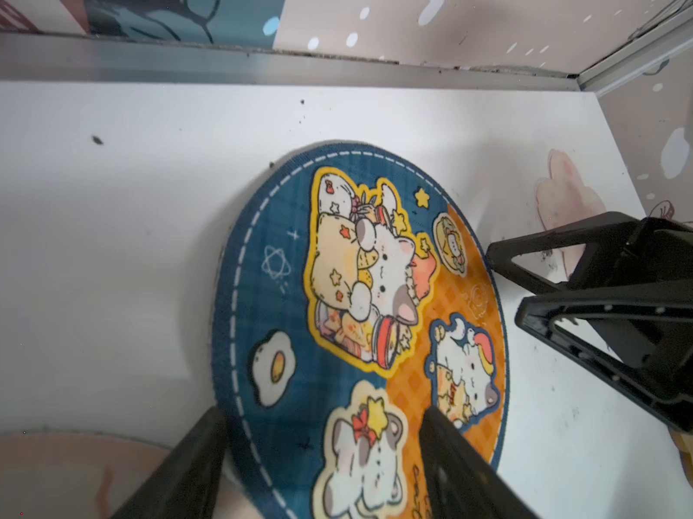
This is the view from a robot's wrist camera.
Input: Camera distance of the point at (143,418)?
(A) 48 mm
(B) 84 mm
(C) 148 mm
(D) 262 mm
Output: (B) 84 mm
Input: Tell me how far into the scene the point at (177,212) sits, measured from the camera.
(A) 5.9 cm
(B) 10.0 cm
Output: (B) 10.0 cm
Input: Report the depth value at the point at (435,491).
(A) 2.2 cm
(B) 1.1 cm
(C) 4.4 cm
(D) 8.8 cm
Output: (D) 8.8 cm
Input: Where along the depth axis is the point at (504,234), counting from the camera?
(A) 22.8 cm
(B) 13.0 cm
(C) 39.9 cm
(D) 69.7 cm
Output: (A) 22.8 cm
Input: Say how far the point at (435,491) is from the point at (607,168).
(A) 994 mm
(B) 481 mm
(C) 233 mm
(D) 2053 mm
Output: (B) 481 mm
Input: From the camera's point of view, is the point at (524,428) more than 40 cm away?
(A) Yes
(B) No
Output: (B) No
